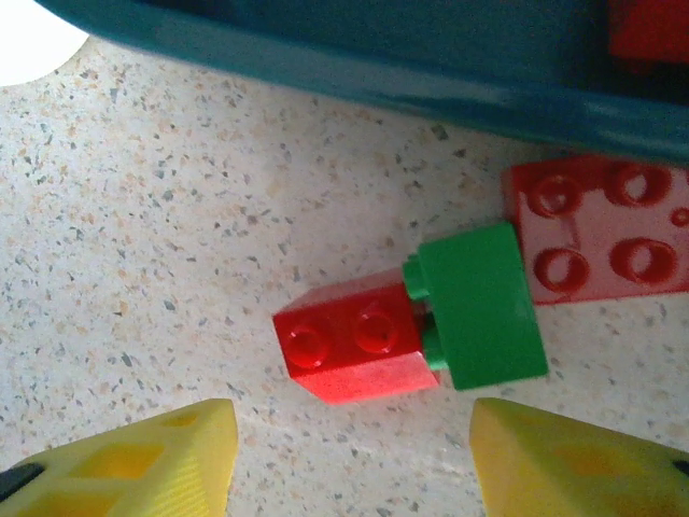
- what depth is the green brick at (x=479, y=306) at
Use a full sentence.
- The green brick at (x=479, y=306) has a depth from the camera of 8.4 centimeters.
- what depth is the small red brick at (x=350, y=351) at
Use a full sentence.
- The small red brick at (x=350, y=351) has a depth from the camera of 9.3 centimeters.
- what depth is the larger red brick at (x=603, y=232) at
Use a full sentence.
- The larger red brick at (x=603, y=232) has a depth from the camera of 8.8 centimeters.
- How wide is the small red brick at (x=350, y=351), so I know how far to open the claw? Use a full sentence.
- The small red brick at (x=350, y=351) is roughly 3.3 centimeters across.
